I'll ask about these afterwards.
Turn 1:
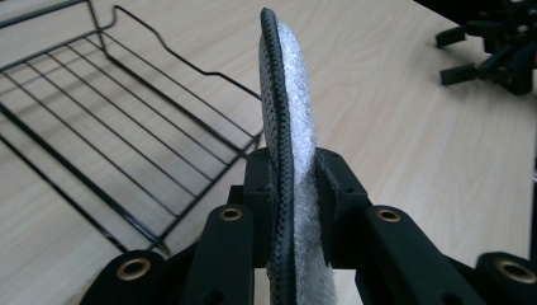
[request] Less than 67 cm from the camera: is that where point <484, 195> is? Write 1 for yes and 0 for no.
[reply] 1
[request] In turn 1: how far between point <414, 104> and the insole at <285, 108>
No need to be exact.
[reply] about 32 cm
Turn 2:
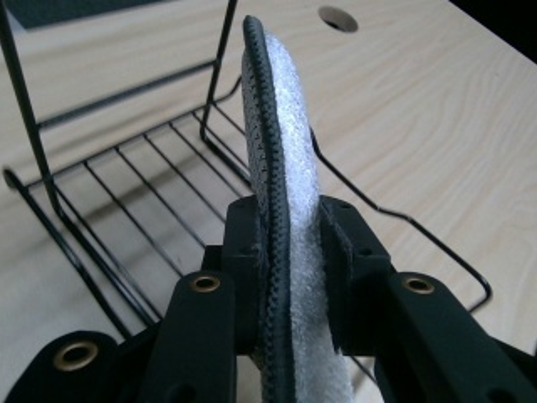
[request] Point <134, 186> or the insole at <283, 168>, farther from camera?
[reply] point <134, 186>
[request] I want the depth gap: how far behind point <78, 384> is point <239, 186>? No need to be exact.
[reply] about 19 cm
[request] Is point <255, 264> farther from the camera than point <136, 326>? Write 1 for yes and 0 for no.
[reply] 0
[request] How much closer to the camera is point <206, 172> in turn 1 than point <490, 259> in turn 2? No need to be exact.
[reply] 4 cm
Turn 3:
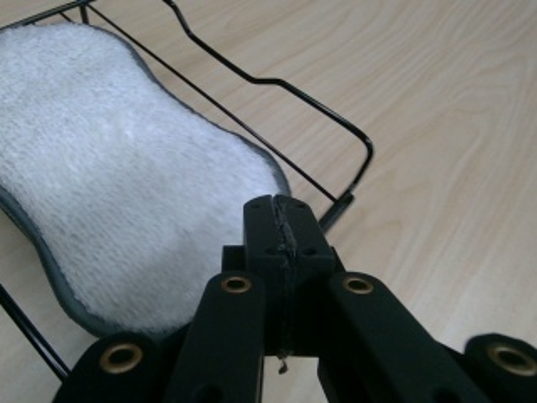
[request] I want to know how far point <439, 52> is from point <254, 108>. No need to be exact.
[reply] about 18 cm
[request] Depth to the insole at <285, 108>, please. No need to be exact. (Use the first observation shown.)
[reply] about 10 cm
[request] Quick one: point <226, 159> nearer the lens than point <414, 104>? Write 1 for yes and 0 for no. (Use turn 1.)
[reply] 1
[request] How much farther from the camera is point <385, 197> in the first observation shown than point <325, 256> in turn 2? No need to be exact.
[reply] 18 cm
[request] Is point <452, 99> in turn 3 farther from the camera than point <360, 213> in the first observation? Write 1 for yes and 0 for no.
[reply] 1
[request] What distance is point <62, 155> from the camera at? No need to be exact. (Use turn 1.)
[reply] about 22 cm
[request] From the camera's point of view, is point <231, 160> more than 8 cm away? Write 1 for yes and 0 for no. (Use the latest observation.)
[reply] 1
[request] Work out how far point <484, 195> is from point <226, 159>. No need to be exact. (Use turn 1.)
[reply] about 28 cm
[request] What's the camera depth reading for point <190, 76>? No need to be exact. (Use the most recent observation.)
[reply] about 24 cm
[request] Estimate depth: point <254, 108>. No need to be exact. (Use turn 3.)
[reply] about 24 cm
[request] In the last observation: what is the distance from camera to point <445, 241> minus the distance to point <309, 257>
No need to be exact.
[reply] about 14 cm
